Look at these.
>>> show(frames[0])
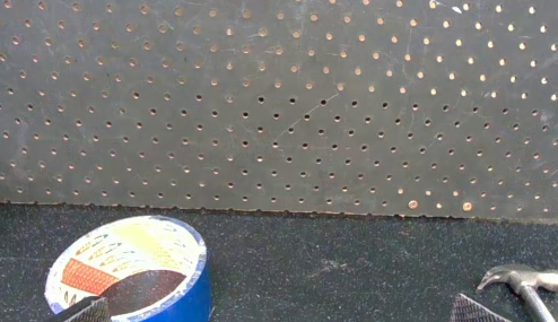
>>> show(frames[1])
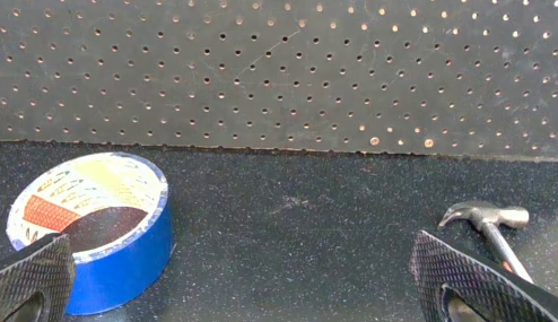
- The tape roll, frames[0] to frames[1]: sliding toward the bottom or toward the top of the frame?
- Toward the top.
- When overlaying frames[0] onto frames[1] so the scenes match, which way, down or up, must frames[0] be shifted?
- Up.
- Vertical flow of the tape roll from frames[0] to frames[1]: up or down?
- Up.
